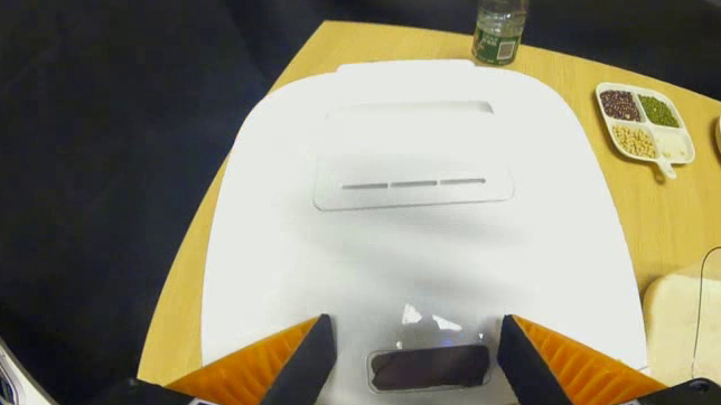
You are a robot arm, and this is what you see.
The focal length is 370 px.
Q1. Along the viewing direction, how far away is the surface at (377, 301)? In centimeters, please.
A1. about 16.6 centimeters

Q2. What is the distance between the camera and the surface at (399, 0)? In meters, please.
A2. about 0.537 meters

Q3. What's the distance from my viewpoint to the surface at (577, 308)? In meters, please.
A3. about 0.145 meters

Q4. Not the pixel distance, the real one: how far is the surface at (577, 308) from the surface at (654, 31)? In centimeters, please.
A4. about 64.1 centimeters

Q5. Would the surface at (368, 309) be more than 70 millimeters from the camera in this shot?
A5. yes

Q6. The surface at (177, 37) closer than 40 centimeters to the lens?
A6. no

